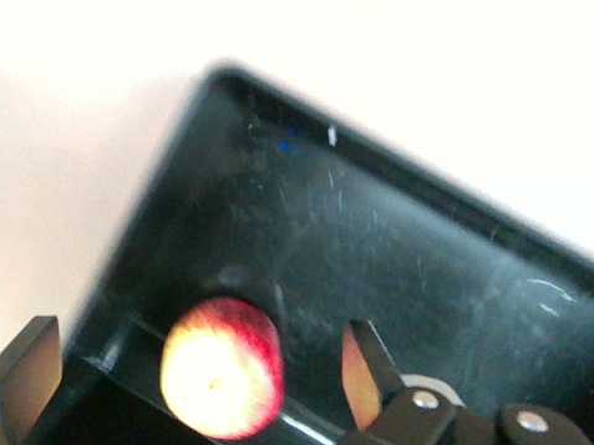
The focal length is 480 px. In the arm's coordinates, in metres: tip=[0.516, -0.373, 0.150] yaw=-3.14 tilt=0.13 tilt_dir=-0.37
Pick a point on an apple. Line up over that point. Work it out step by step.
Apple: pixel (223, 390)
Going straight down, the gripper lands at: (245, 247)
Error right in the picture ≈ -0.006 m
Error up in the picture ≈ -0.064 m
Picture right, in the arm's axes = (cos(yaw), sin(yaw)) = (cos(-3.14), sin(-3.14)) = (-1.000, -0.002)
Picture up, in the arm's axes = (-sin(yaw), cos(yaw)) = (0.002, -1.000)
Move = error right × picture right + error up × picture up = -0.006 × (-1.000, -0.002) + (-0.064) × (0.002, -1.000) = (0.006, 0.064) m
Target = tip + move = (0.516, -0.373) + (0.006, 0.064) = (0.522, -0.309) m
Distance to move = √(0.006² + 0.064²) = 0.064 m
Lined up before moving (within 0.02 m)? 0.064 ≥ 0.02, so no
